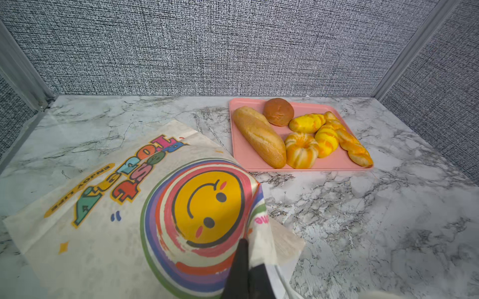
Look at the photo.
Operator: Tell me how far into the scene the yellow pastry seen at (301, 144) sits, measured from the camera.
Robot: about 41.5 cm
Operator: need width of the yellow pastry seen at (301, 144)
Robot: about 7.7 cm
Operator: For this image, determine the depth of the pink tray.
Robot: about 44.7 cm
